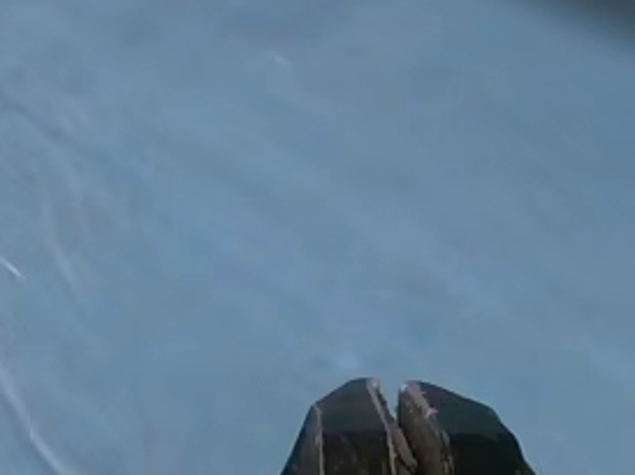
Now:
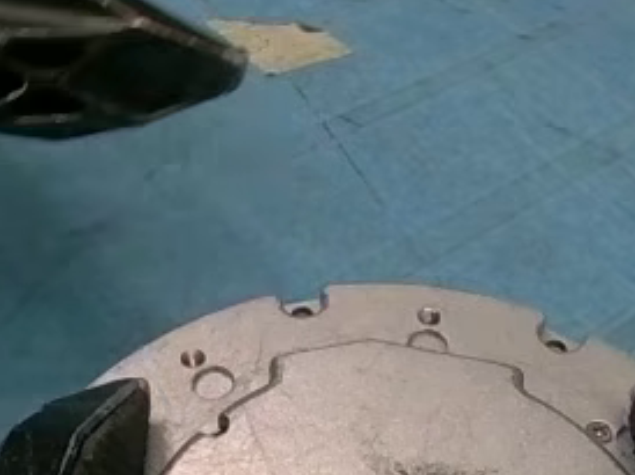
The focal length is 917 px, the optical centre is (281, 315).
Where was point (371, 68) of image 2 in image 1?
out of view
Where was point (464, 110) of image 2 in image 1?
out of view
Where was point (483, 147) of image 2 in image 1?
out of view
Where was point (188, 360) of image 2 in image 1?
out of view
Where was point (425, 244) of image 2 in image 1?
out of view
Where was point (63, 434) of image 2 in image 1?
on the gripper
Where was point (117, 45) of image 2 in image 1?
out of view
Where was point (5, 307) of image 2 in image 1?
out of view
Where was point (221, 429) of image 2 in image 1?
out of view
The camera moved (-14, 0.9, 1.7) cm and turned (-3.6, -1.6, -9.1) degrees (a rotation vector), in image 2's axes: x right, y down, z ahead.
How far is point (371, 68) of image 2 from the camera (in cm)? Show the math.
In image 1: out of view, so can't triangulate
Depth: about 21.3 cm
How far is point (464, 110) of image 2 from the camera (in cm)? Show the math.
In image 1: out of view, so can't triangulate
Depth: about 20.5 cm
